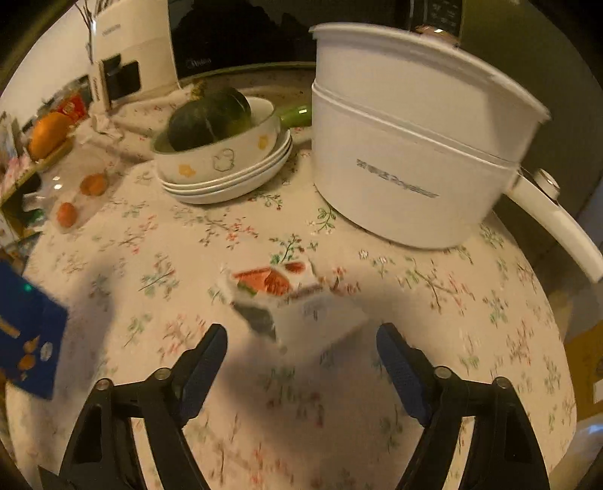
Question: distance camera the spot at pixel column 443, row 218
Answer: approximately 0.162 meters

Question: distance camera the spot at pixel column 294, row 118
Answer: approximately 0.234 meters

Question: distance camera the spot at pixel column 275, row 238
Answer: approximately 0.211 meters

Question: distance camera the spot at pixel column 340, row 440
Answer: approximately 0.119 meters

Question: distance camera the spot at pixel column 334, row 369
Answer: approximately 0.148 meters

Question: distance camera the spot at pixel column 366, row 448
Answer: approximately 0.114 meters

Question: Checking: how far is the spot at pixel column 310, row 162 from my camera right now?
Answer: approximately 0.282 meters

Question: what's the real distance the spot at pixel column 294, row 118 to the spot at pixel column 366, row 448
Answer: approximately 0.320 meters

